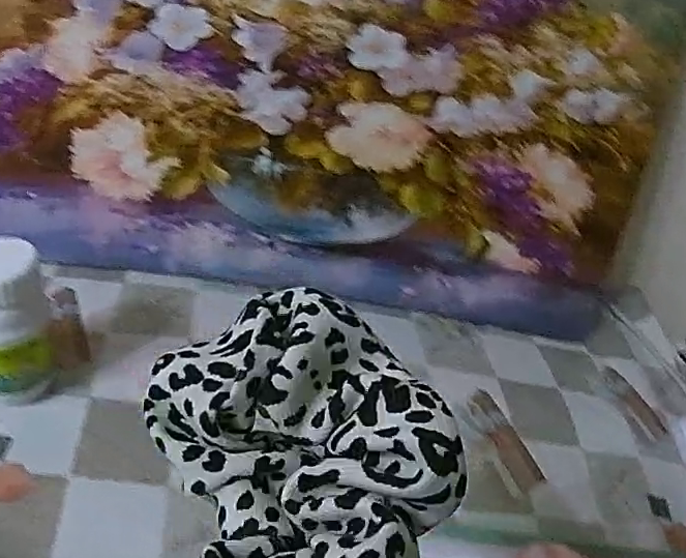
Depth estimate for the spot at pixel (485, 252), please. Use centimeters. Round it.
approx. 55 cm
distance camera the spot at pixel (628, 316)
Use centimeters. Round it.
approx. 65 cm
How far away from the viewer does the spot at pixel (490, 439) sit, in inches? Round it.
approx. 18 in
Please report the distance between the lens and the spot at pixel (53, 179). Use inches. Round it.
approx. 19 in
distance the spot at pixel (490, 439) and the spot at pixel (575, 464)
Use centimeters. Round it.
approx. 7 cm
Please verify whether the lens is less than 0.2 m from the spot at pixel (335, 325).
yes
